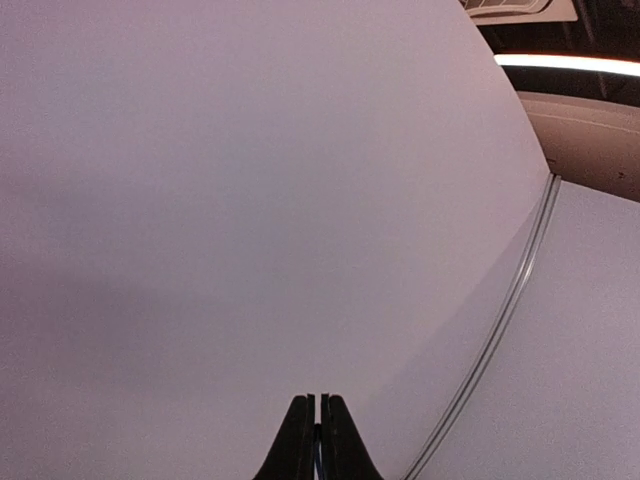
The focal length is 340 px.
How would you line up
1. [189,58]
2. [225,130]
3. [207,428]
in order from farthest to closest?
[207,428] > [225,130] > [189,58]

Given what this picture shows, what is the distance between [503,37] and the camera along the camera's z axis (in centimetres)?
190.9

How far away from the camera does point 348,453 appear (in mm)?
62

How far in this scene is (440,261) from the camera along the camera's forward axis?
1.656ft

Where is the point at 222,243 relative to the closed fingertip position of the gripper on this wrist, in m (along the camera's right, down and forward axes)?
(-0.084, -0.045, 0.201)

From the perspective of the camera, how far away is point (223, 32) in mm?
236

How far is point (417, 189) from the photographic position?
0.421 m

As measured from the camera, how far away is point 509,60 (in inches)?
65.84

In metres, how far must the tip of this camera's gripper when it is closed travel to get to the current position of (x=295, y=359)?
0.312

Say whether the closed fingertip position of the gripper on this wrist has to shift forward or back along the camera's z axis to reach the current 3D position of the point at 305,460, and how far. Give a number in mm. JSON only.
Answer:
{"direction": "back", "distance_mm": 32}

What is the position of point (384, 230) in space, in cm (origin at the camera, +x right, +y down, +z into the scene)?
(8.2, -0.6, 40.9)

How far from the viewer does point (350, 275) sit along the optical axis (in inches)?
15.68

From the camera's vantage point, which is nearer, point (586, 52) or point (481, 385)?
point (481, 385)

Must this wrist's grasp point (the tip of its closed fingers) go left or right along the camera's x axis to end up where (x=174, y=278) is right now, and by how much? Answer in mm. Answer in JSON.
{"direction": "left", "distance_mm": 124}

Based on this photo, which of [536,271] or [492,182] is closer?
[492,182]

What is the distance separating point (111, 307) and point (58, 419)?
0.146m

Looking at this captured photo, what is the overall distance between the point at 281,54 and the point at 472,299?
0.565 m

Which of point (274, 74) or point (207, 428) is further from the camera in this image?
point (207, 428)

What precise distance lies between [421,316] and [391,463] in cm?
44.8

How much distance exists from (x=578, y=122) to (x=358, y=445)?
107.08 inches

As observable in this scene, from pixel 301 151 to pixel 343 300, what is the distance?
18.7cm

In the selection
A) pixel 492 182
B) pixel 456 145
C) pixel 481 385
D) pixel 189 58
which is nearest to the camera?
pixel 189 58

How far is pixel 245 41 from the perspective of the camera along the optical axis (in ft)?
0.816

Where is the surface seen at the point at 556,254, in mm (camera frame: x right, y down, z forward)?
(589, 46, 697)

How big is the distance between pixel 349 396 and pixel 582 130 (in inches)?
102.72

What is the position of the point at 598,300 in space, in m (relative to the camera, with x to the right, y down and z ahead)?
(0.645, 0.149, 0.588)

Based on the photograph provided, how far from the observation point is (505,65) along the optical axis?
5.824 feet
